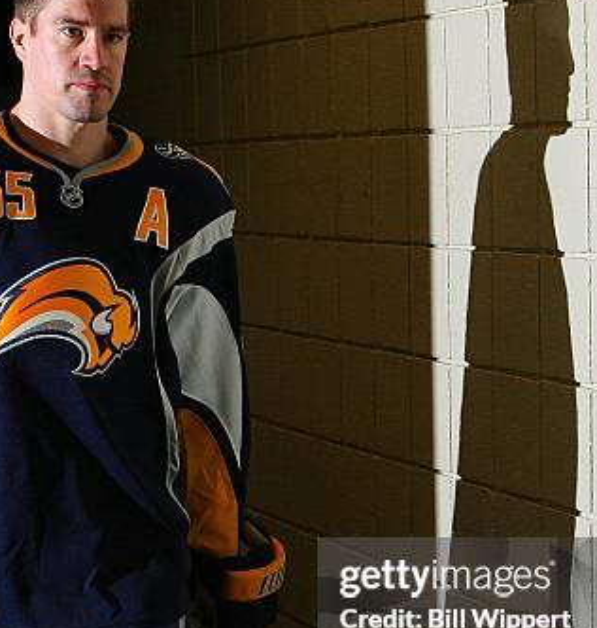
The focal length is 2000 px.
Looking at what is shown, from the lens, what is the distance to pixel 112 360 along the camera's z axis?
8.66 ft

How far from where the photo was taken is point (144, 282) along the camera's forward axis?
2.69 metres

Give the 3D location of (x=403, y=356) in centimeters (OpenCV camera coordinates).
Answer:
(17, 7, 322)

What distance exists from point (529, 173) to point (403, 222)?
42 cm

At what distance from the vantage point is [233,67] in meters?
3.89

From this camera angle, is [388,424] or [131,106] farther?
[131,106]

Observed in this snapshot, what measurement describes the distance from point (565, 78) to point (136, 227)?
24.0 inches

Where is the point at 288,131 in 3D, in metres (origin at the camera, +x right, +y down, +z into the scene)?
(-0.02, -0.33, 3.64)

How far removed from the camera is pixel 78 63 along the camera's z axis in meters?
2.63

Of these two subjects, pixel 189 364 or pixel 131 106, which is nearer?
pixel 189 364

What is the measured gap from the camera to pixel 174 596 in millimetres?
2656

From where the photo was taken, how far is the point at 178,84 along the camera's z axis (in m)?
4.19

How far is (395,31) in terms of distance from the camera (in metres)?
3.19

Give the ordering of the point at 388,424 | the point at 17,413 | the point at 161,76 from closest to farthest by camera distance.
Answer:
the point at 17,413, the point at 388,424, the point at 161,76

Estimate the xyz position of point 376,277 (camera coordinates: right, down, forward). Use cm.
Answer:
(13, -6, 330)

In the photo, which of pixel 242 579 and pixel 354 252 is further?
pixel 354 252

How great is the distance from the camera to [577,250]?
8.89 feet

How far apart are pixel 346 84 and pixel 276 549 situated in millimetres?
893

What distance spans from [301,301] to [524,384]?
830 mm

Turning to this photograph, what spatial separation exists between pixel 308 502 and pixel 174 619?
0.97m

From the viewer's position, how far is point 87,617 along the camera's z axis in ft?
8.50

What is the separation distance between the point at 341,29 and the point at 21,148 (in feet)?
2.95

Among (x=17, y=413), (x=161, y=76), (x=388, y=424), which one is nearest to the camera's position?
(x=17, y=413)
